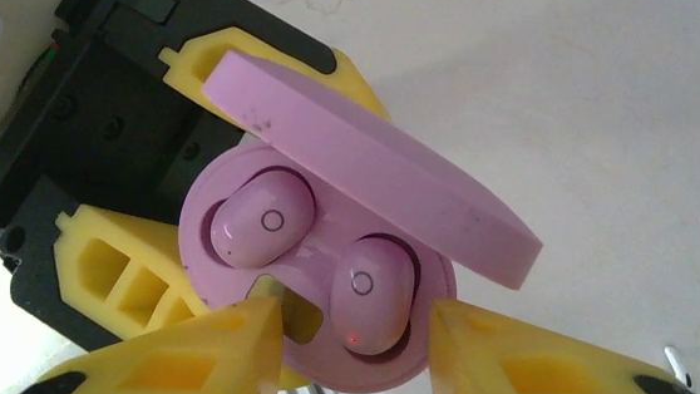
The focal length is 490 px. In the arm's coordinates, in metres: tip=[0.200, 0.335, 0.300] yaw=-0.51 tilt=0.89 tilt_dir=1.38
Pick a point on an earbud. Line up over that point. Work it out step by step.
Earbud: at (269, 213)
Spot straight below the gripper: (355, 320)
Error right in the image: about -0.011 m
Error up in the image: about 0.018 m
Image right, in the arm's axes = (cos(yaw), sin(yaw)) = (cos(-0.51), sin(-0.51)) = (0.873, -0.488)
Image up, in the arm's axes = (-sin(yaw), cos(yaw)) = (0.488, 0.873)
Move = error right * image right + error up * image up = -0.011 * (0.873, -0.488) + 0.018 * (0.488, 0.873) = (-0.001, 0.021) m
Goal = tip + move = (0.200, 0.335) + (-0.001, 0.021) = (0.199, 0.356) m
Length of the move = sqrt((-0.001)^2 + 0.021^2) = 0.021 m
Lined up already (within 0.02 m)? 0.021 >= 0.02, so no
